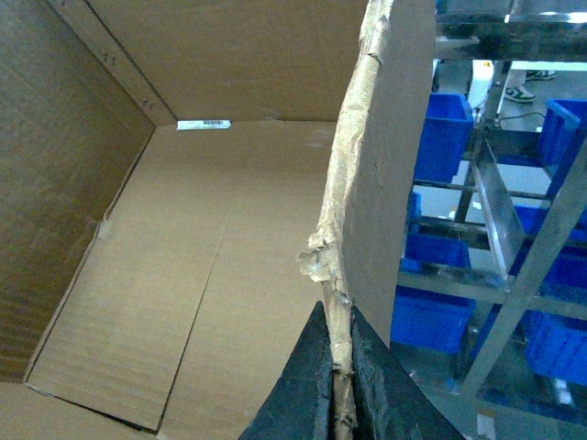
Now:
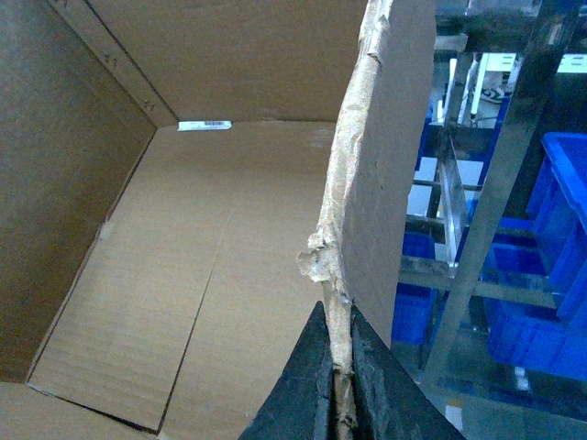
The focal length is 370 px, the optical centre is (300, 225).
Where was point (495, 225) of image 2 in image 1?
[564, 238]
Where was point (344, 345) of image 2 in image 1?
on the gripper
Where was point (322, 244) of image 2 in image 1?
moved
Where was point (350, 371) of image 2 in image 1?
on the gripper
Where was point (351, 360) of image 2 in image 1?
on the gripper
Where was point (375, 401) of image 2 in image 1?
on the gripper
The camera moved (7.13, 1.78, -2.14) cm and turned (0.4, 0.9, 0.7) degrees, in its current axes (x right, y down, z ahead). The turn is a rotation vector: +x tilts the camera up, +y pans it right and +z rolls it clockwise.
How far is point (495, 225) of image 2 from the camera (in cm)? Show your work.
In image 1: (564, 238)
Lens distortion: small
Without the rotation = (564, 238) rotated by (-0.4, -0.9, -0.7) degrees = (556, 237)
Parallax in x = 556 − 495 = 61 px
Pixels from centre = 556 − 300 = 256 px
Depth = (focal length × move right − pixels from centre × move ahead) / parallax = (370 × 7.13 − 256 × (-2.14)) / 61 = (2638.1 − (-547.84)) / 61 = 3185.94 / 61 = 52.2 cm
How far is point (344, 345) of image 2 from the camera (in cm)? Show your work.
In image 1: it moves with the camera, so can't triangulate
Estimated depth ≈ 7.9 cm
